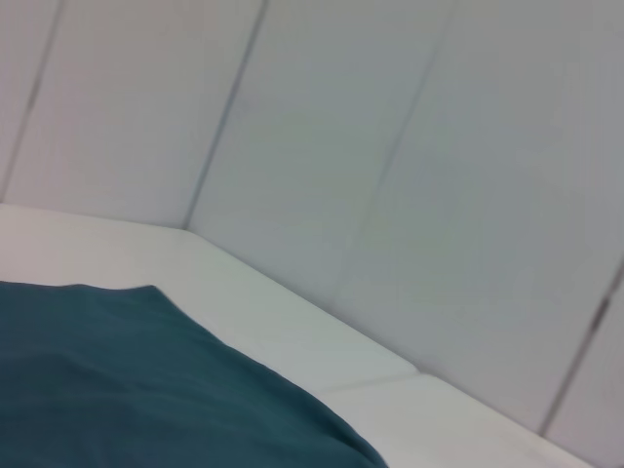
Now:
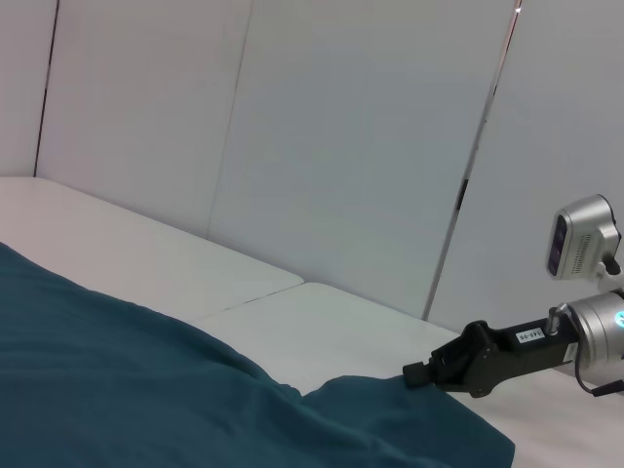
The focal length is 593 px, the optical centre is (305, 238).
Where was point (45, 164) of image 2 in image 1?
[196, 219]
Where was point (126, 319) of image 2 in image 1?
[258, 380]
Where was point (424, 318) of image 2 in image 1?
[542, 433]
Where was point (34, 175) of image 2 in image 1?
[184, 228]
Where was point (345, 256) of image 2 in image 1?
[465, 355]
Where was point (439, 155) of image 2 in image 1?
[579, 270]
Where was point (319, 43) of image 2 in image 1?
[468, 145]
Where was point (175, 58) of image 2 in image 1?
[328, 143]
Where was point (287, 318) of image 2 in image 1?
[402, 407]
